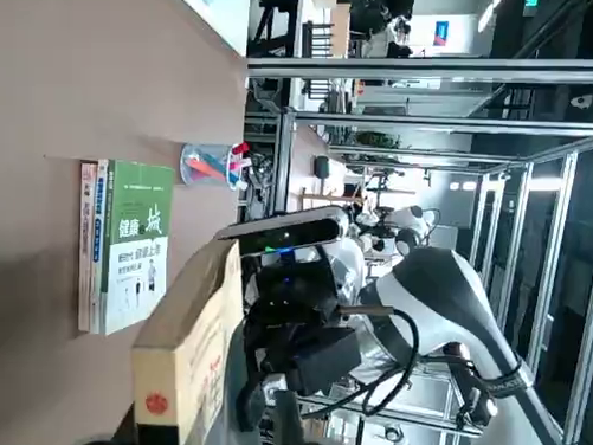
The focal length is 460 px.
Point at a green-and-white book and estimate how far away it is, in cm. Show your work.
Pixel: (139, 188)
Opposite edges: (130, 325), (141, 163)
Apparent size = sqrt((141 - 130)^2 + (325 - 163)^2) = 162 px
Real size ≈ 23.6 cm
Depth = focal length * real size / apparent size = 460 * 23.6 / 162 = 67.0 cm
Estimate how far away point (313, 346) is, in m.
0.362
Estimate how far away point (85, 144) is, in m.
0.599
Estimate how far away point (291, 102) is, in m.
1.805
